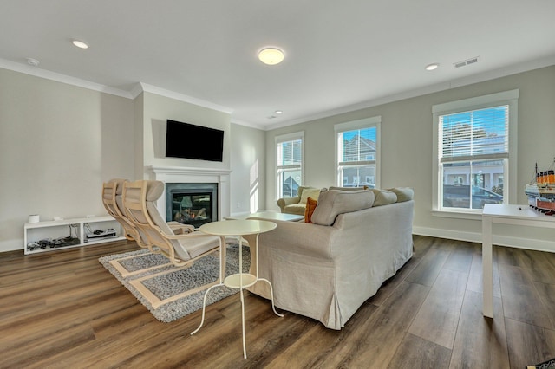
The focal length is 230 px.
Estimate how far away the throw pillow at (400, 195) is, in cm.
277.1
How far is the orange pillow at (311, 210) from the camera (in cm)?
191.4
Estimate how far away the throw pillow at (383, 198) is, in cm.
228.7
